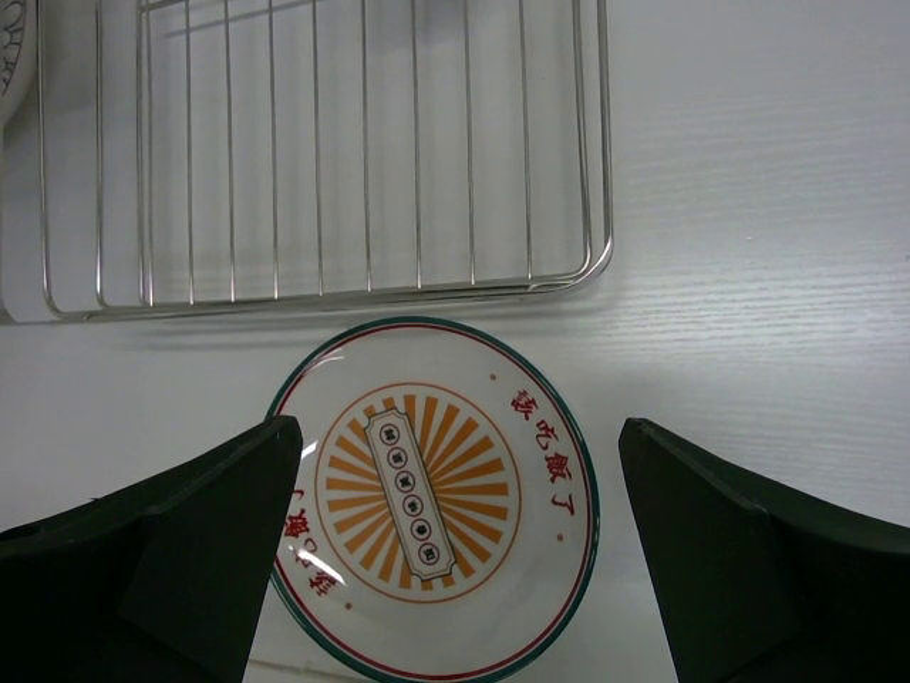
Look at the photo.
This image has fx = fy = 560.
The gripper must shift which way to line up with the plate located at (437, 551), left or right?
I'm going with left.
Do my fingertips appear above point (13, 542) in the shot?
Yes.
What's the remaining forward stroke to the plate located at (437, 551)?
Estimated 3.7 cm.
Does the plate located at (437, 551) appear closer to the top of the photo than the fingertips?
No.
